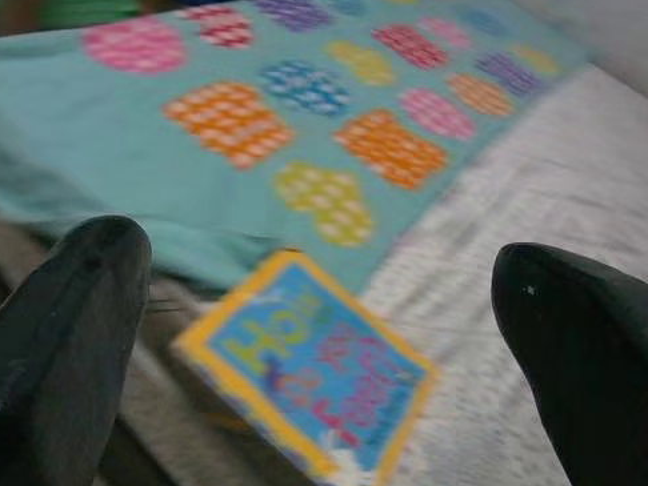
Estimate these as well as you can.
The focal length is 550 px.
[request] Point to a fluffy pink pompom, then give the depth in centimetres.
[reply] can't see any fluffy pink pompom
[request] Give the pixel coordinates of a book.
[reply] (312, 368)
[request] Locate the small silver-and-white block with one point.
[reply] not in view
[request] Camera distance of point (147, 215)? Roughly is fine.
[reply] 48 centimeters
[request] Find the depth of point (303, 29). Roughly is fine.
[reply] 87 centimeters
